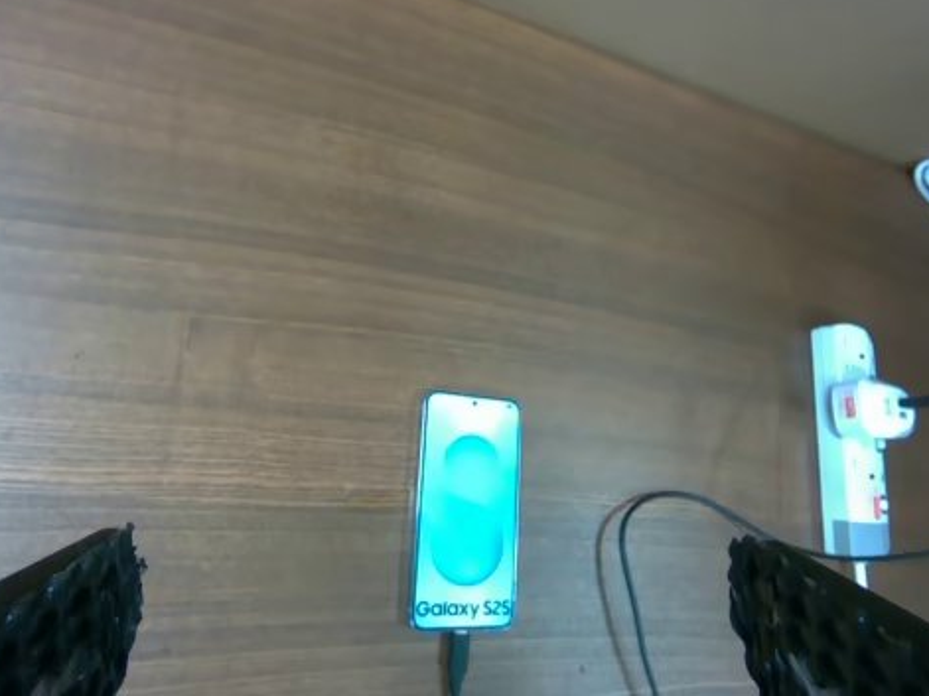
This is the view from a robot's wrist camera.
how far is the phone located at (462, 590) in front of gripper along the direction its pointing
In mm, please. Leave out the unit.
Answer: 217
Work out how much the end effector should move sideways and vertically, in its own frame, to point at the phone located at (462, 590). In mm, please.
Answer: 8 to the right and 239 down
